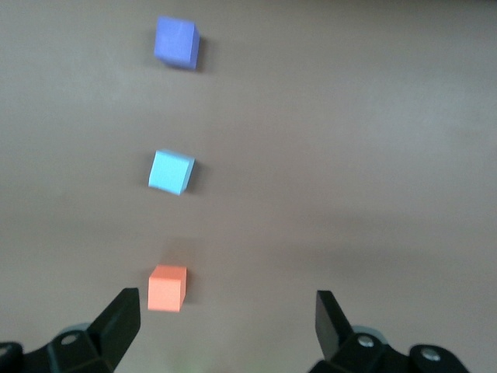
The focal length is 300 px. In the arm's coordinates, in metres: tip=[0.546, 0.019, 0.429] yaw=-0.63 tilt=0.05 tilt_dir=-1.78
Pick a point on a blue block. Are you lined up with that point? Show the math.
Blue block: at (171, 171)
Spot straight below the gripper: (238, 183)
Gap right in the picture ≈ -0.116 m
Gap up in the picture ≈ 0.032 m
Picture right, in the arm's axes = (cos(yaw), sin(yaw)) = (cos(-0.63), sin(-0.63)) = (0.808, -0.589)
Picture up, in the arm's axes = (-sin(yaw), cos(yaw)) = (0.589, 0.808)
Move = gap right * picture right + gap up * picture up = -0.116 * (0.808, -0.589) + 0.032 * (0.589, 0.808) = (-0.075, 0.094) m
Target = tip + move = (0.546, 0.019) + (-0.075, 0.094) = (0.471, 0.113) m
Length of the move = sqrt((-0.075)^2 + 0.094^2) = 0.120 m
Lined up (within 0.02 m)? 0.120 >= 0.02, so no
